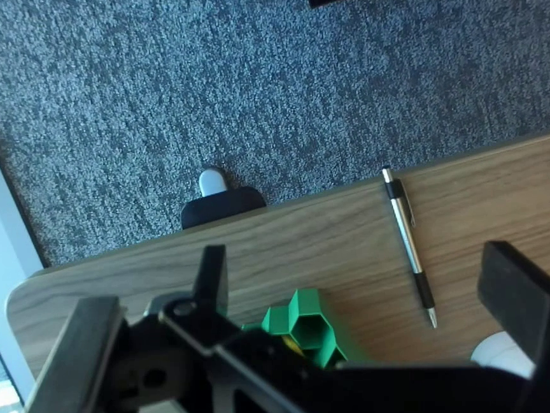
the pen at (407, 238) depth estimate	13.0 inches
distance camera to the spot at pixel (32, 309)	14.1 inches
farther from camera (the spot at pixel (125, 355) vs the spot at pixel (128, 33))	the spot at pixel (128, 33)
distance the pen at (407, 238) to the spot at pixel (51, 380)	10.9 inches
